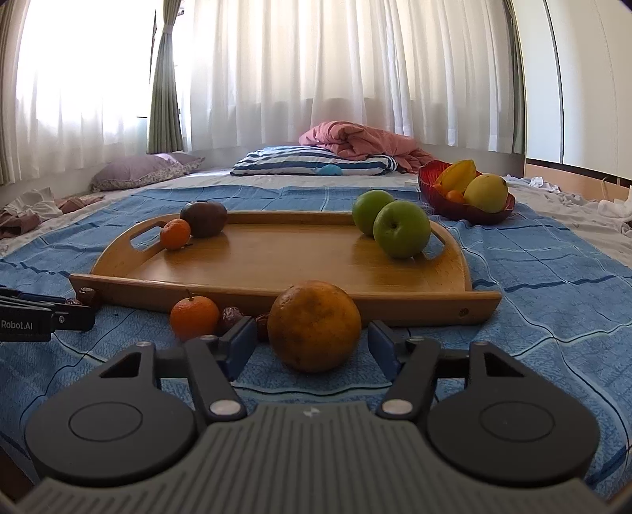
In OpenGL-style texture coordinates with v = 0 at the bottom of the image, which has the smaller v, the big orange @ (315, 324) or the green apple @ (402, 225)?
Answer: The big orange
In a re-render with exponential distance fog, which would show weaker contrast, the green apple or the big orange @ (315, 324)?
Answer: The green apple
